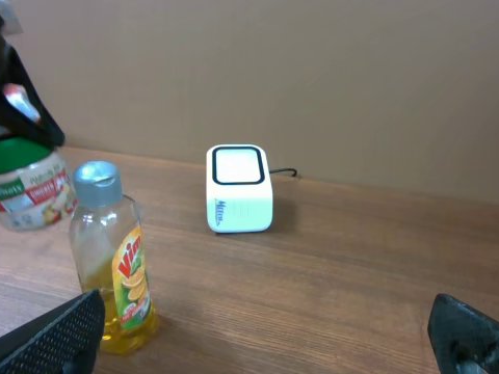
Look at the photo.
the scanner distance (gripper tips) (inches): 14
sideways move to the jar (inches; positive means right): -8
